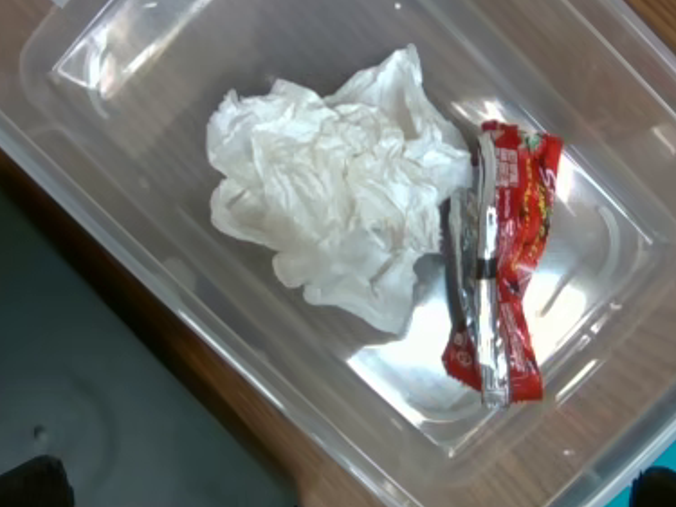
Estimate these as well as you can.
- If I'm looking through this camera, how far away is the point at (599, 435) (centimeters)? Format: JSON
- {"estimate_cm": 30.9}
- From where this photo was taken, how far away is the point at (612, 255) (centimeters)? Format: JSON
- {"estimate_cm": 30.8}
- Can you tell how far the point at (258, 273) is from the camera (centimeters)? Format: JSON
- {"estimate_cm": 31.2}
